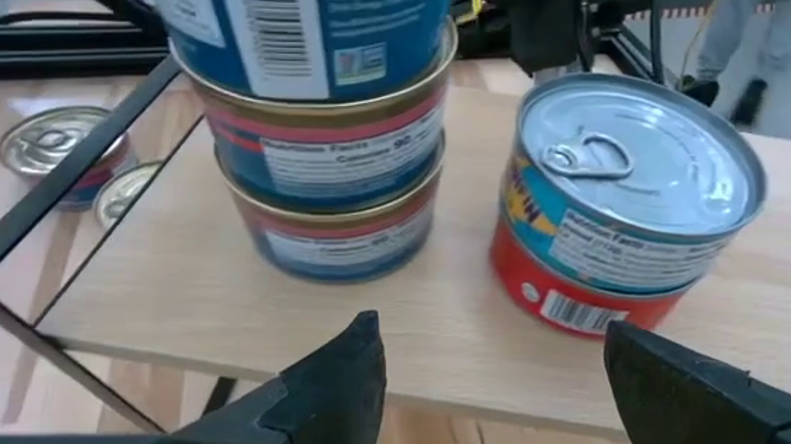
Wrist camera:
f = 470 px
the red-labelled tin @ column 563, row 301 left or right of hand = right
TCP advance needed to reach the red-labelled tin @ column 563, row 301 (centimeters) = 4.9
